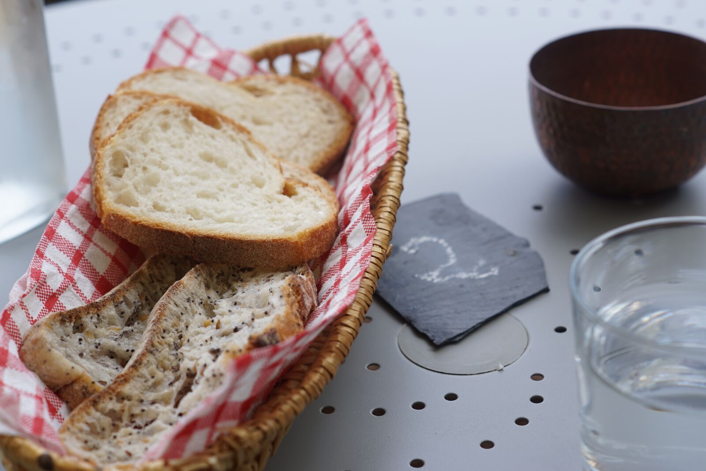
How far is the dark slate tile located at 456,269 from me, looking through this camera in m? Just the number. 0.562
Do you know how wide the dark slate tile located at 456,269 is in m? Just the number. 0.075
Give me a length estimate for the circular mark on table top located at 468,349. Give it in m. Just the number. 0.053
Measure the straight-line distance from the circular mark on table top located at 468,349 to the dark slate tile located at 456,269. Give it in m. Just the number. 0.060
